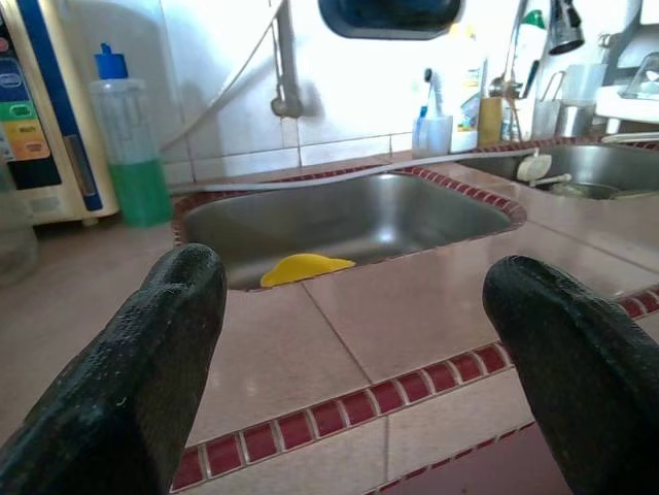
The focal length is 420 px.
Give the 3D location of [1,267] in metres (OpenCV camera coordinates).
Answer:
(-0.311, 0.019, 0.391)

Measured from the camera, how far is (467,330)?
297 mm

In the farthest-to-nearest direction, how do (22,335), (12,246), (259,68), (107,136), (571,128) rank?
(571,128) > (259,68) > (107,136) > (12,246) > (22,335)

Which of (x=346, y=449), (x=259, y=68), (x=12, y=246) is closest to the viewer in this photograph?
(x=346, y=449)

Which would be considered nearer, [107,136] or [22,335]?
[22,335]

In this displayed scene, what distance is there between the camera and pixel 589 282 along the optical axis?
0.347 meters

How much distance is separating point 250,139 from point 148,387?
0.689 metres

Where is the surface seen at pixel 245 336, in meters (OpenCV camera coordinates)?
(-0.063, 0.066, 0.305)

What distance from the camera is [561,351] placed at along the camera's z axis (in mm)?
74

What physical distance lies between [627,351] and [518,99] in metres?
0.894

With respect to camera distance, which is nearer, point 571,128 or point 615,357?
point 615,357

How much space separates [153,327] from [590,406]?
0.072 meters

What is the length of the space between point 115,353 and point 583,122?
1.066 metres

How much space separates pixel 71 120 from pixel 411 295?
407 mm

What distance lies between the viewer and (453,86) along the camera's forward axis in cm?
75.9

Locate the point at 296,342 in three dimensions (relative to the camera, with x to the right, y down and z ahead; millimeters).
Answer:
(-25, 68, 295)

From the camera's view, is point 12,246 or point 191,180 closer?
point 12,246

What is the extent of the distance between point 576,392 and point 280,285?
0.314m

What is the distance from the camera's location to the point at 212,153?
693mm

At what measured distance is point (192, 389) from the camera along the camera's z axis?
0.262 feet

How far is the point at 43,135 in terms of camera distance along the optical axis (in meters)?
0.447

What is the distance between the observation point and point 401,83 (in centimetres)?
78.4

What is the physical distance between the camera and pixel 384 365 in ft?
0.879
